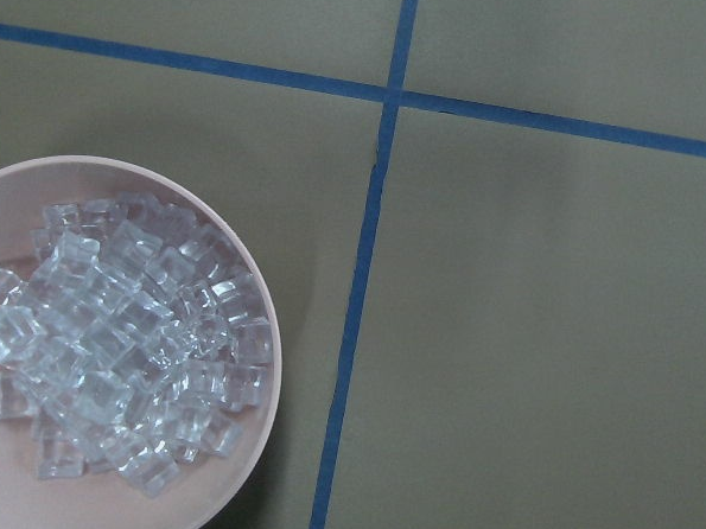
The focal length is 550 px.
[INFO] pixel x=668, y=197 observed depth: 35.2 cm.
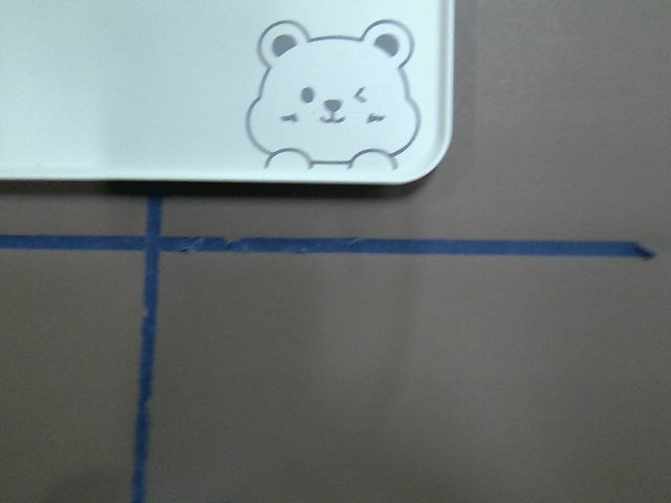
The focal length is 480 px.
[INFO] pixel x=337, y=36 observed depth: 32.1 cm.
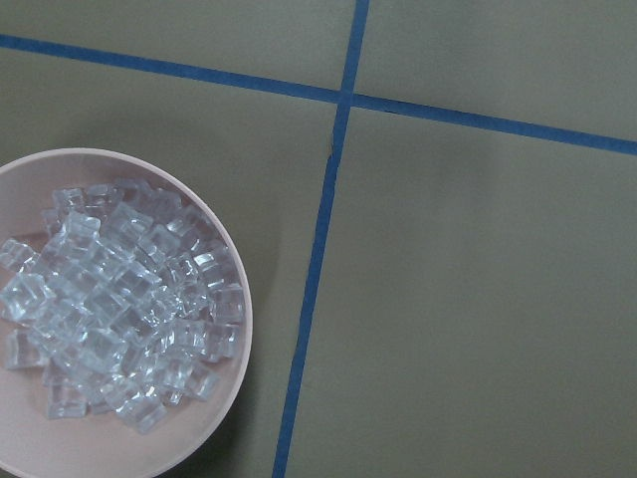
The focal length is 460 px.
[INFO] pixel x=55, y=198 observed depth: 30.9 cm.
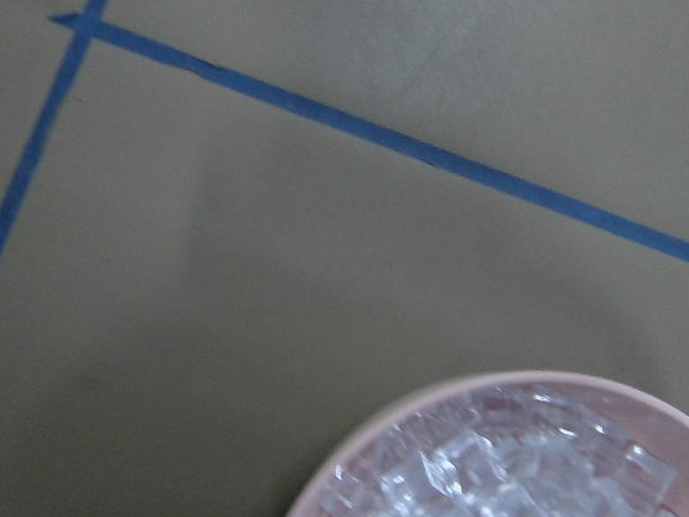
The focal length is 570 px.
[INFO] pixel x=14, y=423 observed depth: 28.7 cm.
